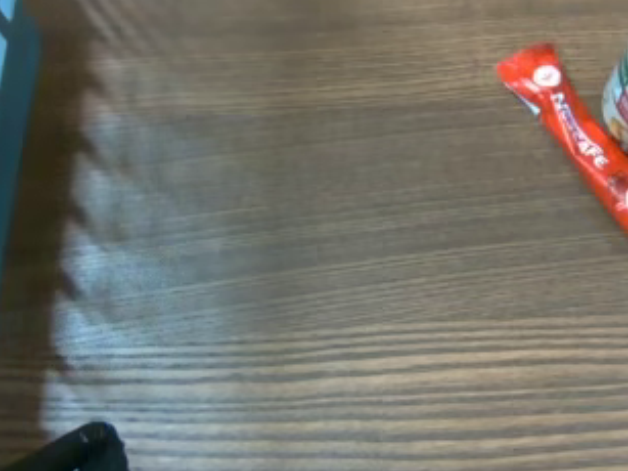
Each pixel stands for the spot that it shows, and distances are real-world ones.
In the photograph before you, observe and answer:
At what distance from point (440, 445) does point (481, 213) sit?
0.375ft

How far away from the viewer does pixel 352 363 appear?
1.049 ft

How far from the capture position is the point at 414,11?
1.223ft

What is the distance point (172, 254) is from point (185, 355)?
0.166 ft

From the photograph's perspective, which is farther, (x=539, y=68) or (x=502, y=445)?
(x=539, y=68)

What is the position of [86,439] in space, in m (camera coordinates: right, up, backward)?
(-0.029, -0.026, -0.094)

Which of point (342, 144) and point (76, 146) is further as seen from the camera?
point (76, 146)

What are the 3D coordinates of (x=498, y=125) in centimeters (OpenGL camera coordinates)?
(9.8, 5.9, -34.3)

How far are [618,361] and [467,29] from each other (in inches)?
7.79

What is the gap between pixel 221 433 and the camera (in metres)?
0.321

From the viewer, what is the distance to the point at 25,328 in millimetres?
352

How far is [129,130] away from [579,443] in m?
0.278

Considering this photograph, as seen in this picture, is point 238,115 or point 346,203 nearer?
point 346,203

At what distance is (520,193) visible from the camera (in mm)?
330

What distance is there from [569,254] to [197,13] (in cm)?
24.7

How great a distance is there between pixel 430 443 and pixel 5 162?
0.242 metres

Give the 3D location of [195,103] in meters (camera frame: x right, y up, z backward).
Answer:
(-0.061, 0.071, -0.375)

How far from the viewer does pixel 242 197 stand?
1.162 ft

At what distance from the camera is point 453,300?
320 mm

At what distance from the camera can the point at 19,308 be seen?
0.355 meters

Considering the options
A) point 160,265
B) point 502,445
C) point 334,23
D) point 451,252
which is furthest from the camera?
point 334,23

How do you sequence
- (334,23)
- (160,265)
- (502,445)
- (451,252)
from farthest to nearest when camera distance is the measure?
(334,23) > (160,265) > (451,252) > (502,445)

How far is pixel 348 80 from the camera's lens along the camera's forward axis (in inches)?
14.40
